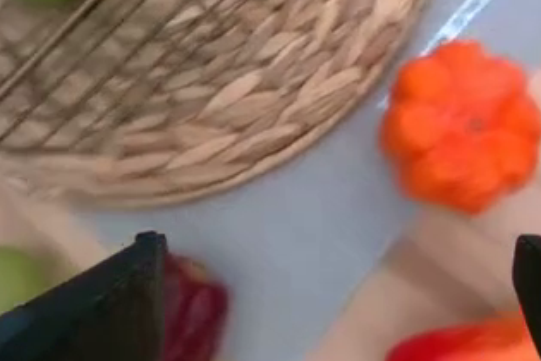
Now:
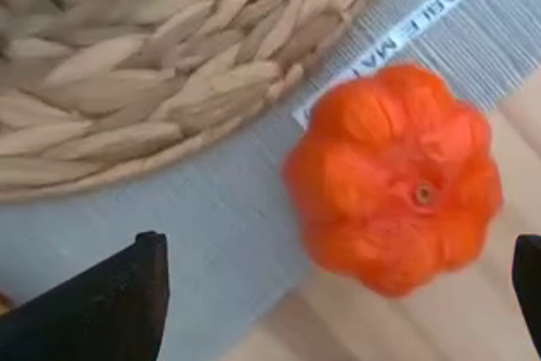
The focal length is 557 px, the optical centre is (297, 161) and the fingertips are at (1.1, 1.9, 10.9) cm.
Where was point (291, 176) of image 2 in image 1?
[382, 144]
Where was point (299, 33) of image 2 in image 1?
[373, 43]
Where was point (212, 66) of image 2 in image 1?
[313, 79]
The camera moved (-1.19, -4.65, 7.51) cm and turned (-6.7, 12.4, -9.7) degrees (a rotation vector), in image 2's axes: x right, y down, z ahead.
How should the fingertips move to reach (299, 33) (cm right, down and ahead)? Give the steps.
Match in image 1: (373, 43)
Lens distortion: small
Corrected for the turn = (373, 43) rotated by (6.7, -12.4, 9.7) degrees = (278, -21)
Shift in y = -21 - 33 = -54 px
Pixels from centre = -21 - 161 = -182 px
Depth = (focal length * move down - pixels from centre * move ahead) / shift = (557 * (-4.65) - (-182) * 7.51) / (-54) = (-2590.05 - (-1366.82)) / (-54) = -1223.23 / (-54) = 22.7 cm
Right of the camera = (x - centre x) * depth / focal length = (299 - 297) * 22.7 / 557 = 0.1 cm
Down from the camera = (y - centre y) * depth / focal length = (33 - 161) * 22.7 / 557 = -5.2 cm
From the fingertips = (right, down, depth) - fingertips = (0.1, -5.2, 22.7) - (1.1, 1.9, 10.9) = (-1.0, -7.1, 11.8) cm
Between the fingers? no
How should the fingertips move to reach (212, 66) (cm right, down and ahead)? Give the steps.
Match in image 1: (313, 79)
Lens distortion: small
Corrected for the turn = (313, 79) rotated by (6.7, -12.4, 9.7) degrees = (211, 3)
Shift in y = 3 - 66 = -63 px
Pixels from centre = 3 - 161 = -158 px
Depth = (focal length * move down - pixels from centre * move ahead) / shift = (557 * (-4.65) - (-158) * 7.51) / (-63) = (-2590.05 - (-1186.58)) / (-63) = -1403.47 / (-63) = 22.3 cm
Right of the camera = (x - centre x) * depth / focal length = (212 - 297) * 22.3 / 557 = -3.4 cm
Down from the camera = (y - centre y) * depth / focal length = (66 - 161) * 22.3 / 557 = -3.8 cm
From the fingertips = (right, down, depth) - fingertips = (-3.4, -3.8, 22.3) - (1.1, 1.9, 10.9) = (-4.5, -5.7, 11.4) cm
Between the fingers? no
